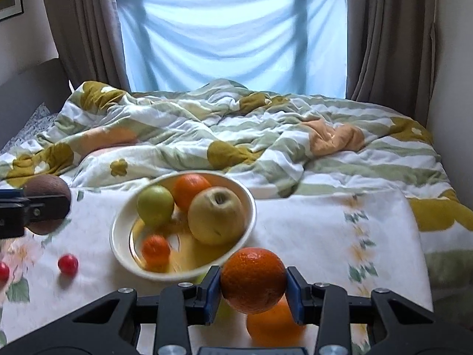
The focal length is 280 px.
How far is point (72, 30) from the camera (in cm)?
110.1
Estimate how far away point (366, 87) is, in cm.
118.9
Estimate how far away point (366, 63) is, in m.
1.111
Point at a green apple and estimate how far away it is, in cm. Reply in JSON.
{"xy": [154, 201], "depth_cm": 35.1}
